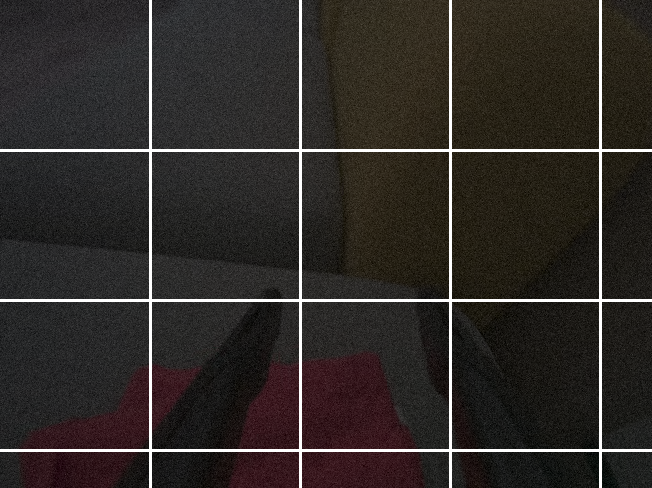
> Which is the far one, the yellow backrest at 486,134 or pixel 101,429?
yellow backrest at 486,134
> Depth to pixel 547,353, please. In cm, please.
49.6
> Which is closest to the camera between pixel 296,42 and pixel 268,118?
pixel 268,118
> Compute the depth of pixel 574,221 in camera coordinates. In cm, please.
43.1
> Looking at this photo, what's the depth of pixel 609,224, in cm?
43.5
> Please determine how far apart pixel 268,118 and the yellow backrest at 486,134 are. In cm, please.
47.6
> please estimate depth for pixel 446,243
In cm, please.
45.0
